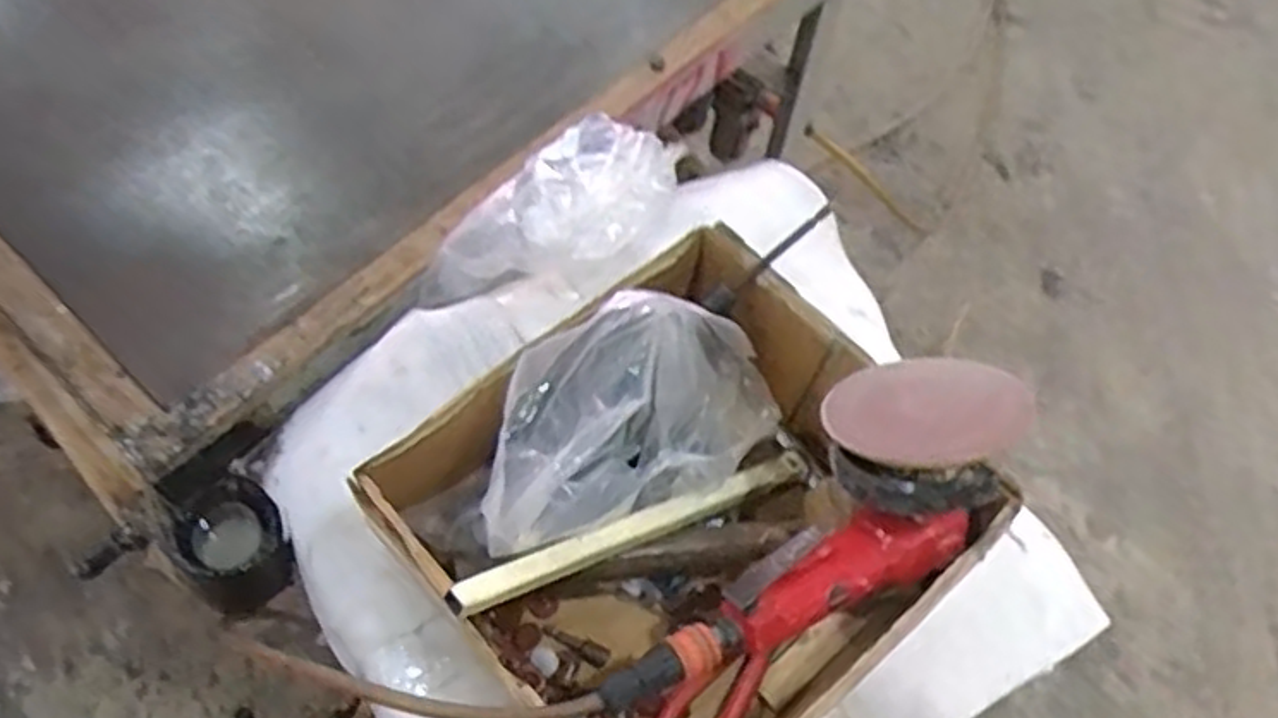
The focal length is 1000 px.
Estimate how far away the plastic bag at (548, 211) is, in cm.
83.2
